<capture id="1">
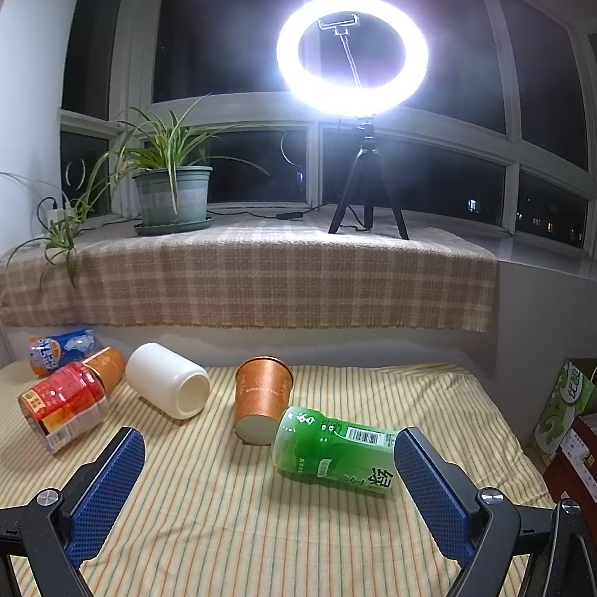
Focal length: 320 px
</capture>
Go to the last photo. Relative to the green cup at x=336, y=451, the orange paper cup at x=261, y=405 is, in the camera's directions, 7 centimeters to the left, 3 centimeters up and 6 centimeters forward.
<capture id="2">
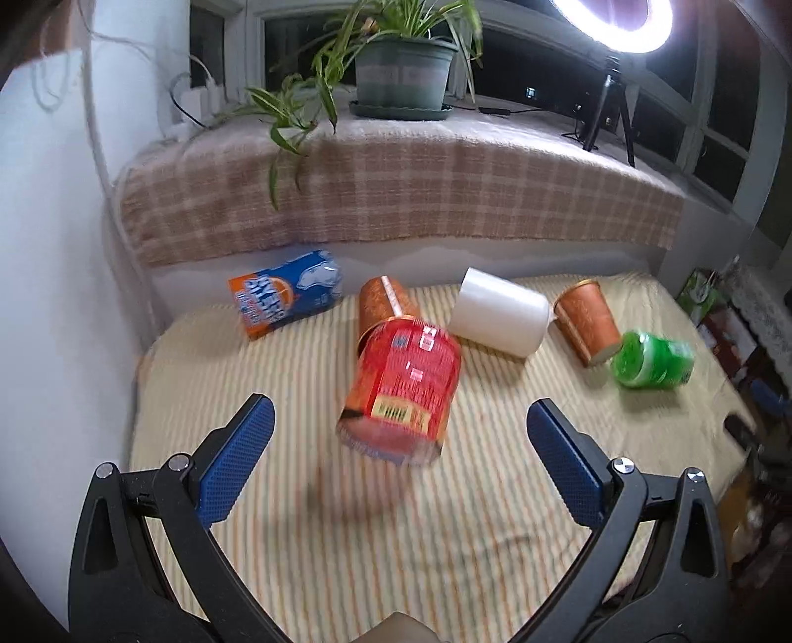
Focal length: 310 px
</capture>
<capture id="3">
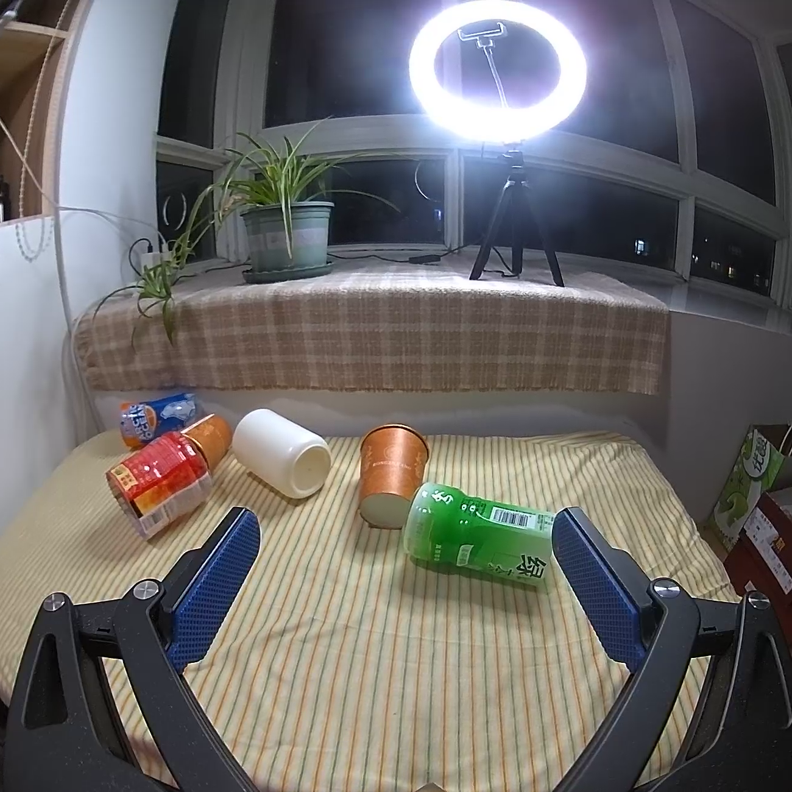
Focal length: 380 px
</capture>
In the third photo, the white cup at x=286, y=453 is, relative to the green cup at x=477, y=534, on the left.
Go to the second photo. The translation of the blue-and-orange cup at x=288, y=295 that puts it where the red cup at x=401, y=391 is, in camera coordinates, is 12 centimeters to the right, 7 centimeters down and 11 centimeters back.
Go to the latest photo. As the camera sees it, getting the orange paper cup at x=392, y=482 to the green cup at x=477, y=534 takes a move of 7 centimeters to the right, 3 centimeters down and 6 centimeters back.
